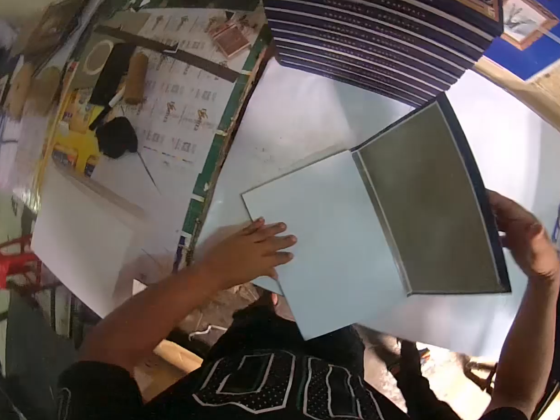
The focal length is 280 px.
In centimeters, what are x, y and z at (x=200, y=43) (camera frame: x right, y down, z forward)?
(-16.6, -34.0, 48.7)

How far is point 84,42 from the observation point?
532mm

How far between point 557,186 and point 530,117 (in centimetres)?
20.8

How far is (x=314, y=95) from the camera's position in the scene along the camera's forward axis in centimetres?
50.4

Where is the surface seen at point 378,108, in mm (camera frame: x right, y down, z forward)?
(185, -194, 486)

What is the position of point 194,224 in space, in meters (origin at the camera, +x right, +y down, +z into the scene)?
(-0.156, 0.026, 0.496)

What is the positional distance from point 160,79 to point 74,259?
0.396 meters

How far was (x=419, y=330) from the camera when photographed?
467 mm

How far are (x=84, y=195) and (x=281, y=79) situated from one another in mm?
456

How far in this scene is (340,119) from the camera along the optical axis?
49.3 centimetres

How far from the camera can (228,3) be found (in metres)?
0.486

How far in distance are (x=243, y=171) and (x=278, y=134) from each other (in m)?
0.093

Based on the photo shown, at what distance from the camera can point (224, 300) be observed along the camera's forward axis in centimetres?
128.8

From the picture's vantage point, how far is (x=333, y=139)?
0.493 metres

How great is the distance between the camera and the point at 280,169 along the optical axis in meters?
0.501

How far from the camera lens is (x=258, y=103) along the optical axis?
517 mm

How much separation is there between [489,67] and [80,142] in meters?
0.986
